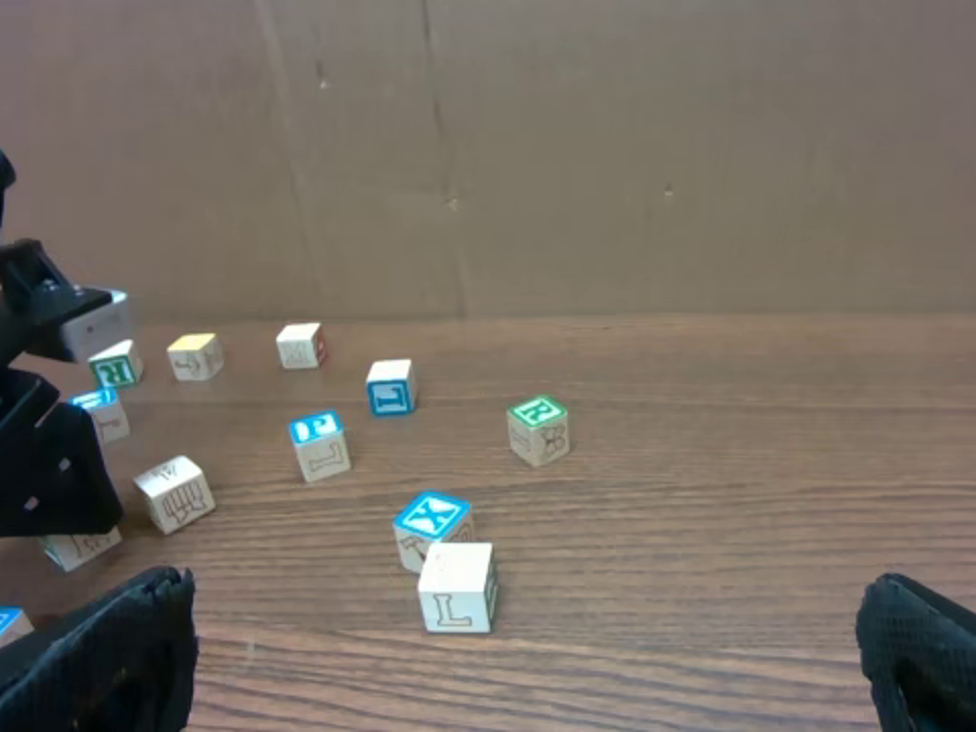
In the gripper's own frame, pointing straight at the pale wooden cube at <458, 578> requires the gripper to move down.
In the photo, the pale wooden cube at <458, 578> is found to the left of the gripper.
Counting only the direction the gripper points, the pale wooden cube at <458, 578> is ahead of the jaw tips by 160mm.
